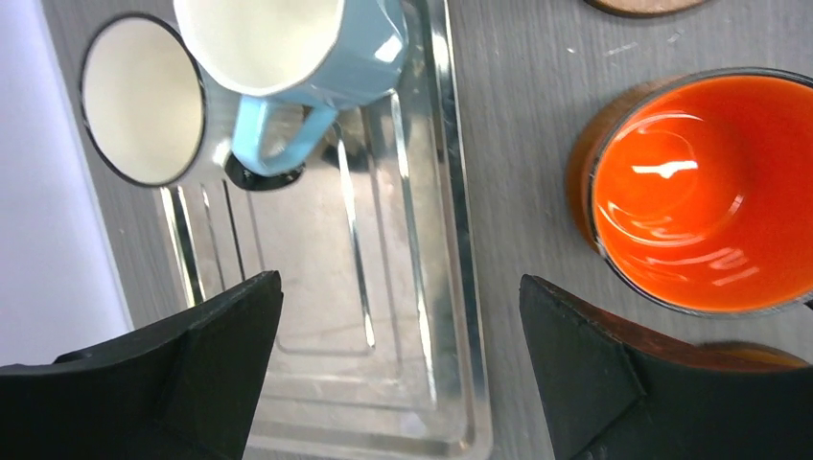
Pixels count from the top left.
the silver tray at 377,388 fingertip range (mm) ... 199
the orange cup at 689,168 left-right offset from the gripper axis (mm; positive means right) ... 153
forward gap from the fingertips along the gripper's axis to the light blue cup at 312,53 (mm) ... 75
the light blue cup at 312,53 lateral displacement from the gripper axis (mm; positive means right) ... -34
